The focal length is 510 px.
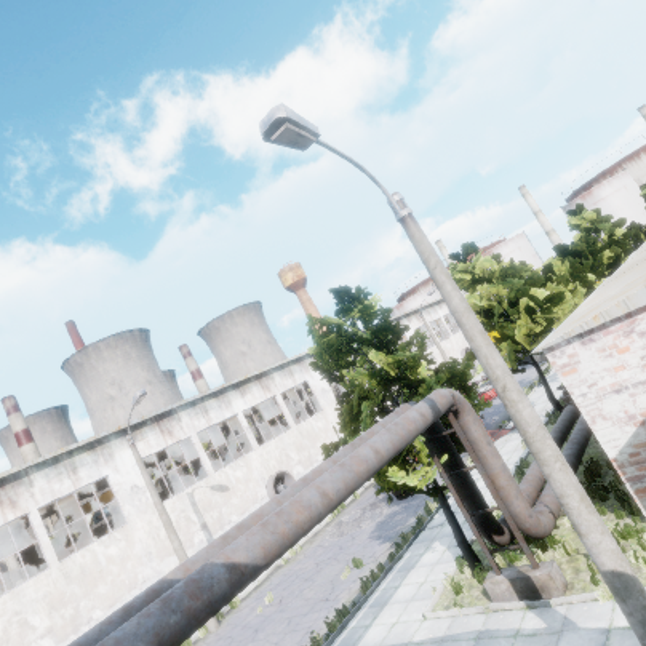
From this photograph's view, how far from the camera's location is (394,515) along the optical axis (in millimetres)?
24783

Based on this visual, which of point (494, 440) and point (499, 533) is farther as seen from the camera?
point (494, 440)

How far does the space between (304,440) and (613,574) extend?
30.1 metres

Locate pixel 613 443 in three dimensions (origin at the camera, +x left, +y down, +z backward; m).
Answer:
(-7.31, 3.09, -13.80)

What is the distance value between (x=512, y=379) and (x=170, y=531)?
18.6m

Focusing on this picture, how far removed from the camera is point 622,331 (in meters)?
13.2

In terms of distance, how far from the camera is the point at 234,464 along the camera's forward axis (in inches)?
1238

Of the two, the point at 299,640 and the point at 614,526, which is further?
the point at 299,640

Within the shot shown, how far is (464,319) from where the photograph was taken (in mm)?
8224

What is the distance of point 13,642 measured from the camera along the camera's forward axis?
19747mm

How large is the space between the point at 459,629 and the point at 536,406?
2123 cm

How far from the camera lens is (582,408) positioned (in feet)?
46.0

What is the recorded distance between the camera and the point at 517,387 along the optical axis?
318 inches

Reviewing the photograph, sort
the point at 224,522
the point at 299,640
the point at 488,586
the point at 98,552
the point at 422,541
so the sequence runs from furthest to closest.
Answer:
the point at 224,522 > the point at 98,552 > the point at 422,541 > the point at 299,640 > the point at 488,586

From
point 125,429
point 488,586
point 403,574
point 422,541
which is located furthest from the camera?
point 125,429

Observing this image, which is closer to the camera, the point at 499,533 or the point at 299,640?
the point at 499,533

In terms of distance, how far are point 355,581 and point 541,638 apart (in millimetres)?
9074

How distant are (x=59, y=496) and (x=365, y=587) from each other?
1502 centimetres

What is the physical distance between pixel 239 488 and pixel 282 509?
24429 mm

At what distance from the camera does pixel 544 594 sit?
12.6 meters

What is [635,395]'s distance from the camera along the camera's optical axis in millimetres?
13322

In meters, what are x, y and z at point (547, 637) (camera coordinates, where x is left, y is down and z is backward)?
(-4.66, 6.63, -11.33)

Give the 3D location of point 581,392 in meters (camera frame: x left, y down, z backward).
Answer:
(-6.62, 1.82, -13.97)
